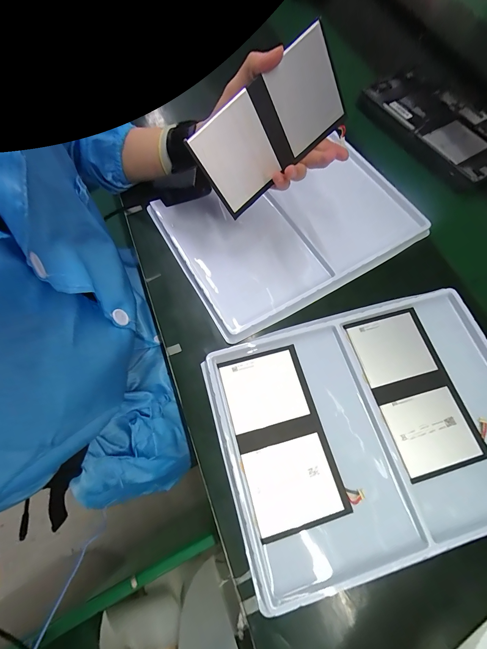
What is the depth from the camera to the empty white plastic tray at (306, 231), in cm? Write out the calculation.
Edges: (187, 279), (378, 170)
True size across the view: about 30.2 cm
Apparent size = sqrt((378 - 187)^2 + (279 - 170)^2) = 220 px
Focal length: about 290 px
Distance = focal length * true size / apparent size = 290 * 30.2 / 220 = 39.8 cm
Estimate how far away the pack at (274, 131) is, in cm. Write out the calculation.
Edges: (208, 181), (333, 66)
True size across the view: about 17.6 cm
Apparent size = sqrt((333 - 208)^2 + (181 - 66)^2) = 170 px
Distance = focal length * true size / apparent size = 290 * 17.6 / 170 = 30.0 cm
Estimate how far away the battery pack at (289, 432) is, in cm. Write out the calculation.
Edges: (257, 354), (315, 526)
True size across the view: about 18.9 cm
Apparent size = sqrt((315 - 257)^2 + (526 - 354)^2) = 182 px
Distance = focal length * true size / apparent size = 290 * 18.9 / 182 = 30.1 cm
